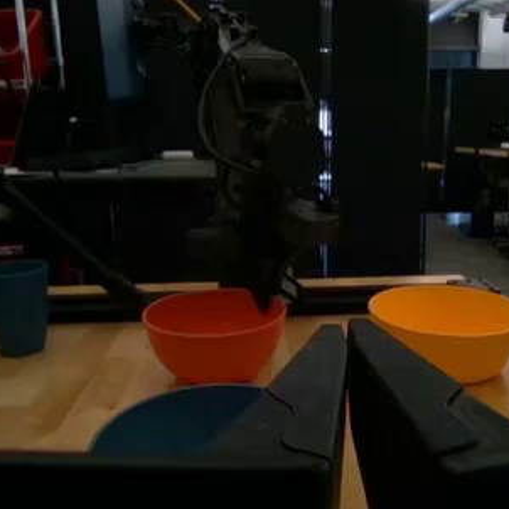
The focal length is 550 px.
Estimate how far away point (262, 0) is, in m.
2.59
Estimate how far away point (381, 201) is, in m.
2.91
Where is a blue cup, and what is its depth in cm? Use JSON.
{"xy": [12, 280], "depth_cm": 61.8}
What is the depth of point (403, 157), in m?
2.88
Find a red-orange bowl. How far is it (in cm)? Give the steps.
Location: (214, 337)
Endpoints: (149, 335), (278, 335)
Size in the image = 278 - 149 = 129 px
Real size ~ 12.8 cm
Depth = focal length * real size / size in the image = 550 * 12.8 / 129 = 54.6 cm
